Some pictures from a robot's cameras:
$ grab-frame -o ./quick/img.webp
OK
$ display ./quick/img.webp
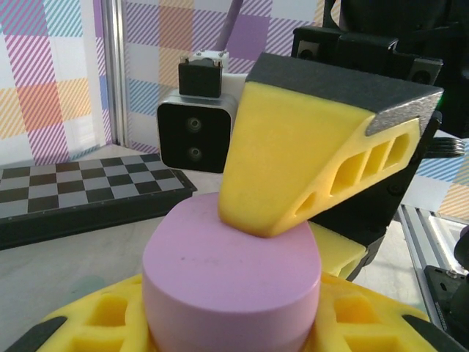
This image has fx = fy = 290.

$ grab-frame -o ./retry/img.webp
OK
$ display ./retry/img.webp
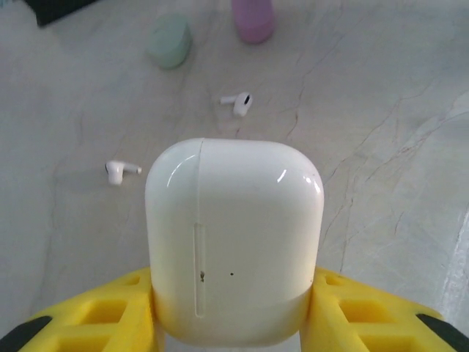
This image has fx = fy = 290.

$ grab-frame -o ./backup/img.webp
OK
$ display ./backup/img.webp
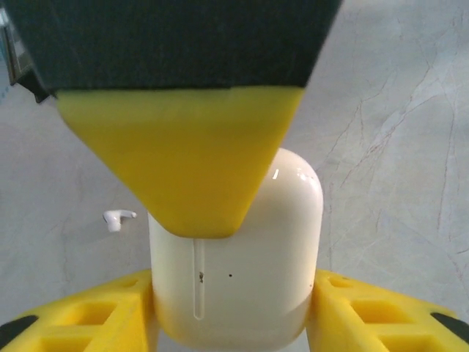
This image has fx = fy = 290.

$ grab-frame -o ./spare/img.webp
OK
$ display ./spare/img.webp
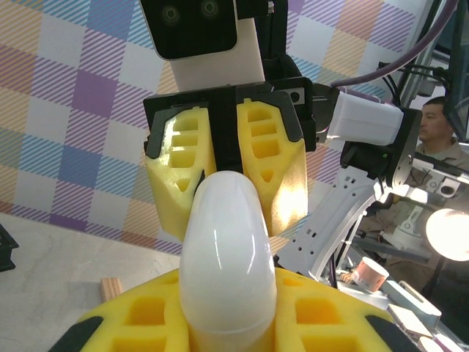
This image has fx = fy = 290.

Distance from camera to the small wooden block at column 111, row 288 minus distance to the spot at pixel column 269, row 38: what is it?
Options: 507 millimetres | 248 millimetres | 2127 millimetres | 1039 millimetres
248 millimetres

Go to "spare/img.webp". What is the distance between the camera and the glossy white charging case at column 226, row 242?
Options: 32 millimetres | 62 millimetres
62 millimetres

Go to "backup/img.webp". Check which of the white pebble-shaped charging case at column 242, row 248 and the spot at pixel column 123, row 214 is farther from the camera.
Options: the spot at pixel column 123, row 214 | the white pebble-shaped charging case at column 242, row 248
the spot at pixel column 123, row 214

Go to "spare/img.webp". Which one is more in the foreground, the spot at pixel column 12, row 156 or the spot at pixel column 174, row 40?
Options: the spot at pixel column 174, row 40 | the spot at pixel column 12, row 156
the spot at pixel column 174, row 40

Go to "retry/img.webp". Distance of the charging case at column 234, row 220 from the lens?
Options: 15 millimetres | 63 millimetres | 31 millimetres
63 millimetres

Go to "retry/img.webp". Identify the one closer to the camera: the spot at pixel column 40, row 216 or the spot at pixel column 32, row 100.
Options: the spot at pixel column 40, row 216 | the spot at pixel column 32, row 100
the spot at pixel column 40, row 216

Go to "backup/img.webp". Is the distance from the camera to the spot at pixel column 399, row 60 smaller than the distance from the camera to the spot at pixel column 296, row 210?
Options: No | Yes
No

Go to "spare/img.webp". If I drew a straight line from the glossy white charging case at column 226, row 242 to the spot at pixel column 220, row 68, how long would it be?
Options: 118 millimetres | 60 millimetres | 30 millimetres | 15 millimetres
118 millimetres

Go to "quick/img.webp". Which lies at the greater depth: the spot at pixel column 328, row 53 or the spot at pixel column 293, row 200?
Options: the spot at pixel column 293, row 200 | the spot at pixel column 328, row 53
the spot at pixel column 328, row 53

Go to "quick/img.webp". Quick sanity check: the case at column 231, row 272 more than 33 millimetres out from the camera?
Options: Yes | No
Yes

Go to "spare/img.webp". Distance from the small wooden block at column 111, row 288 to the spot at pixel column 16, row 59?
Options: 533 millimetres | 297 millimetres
533 millimetres

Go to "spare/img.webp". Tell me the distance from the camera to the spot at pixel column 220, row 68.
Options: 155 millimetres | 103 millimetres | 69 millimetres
155 millimetres

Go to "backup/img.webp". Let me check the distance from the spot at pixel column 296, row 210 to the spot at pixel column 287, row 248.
9 millimetres

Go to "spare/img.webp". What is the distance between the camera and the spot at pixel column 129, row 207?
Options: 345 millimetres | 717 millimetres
717 millimetres

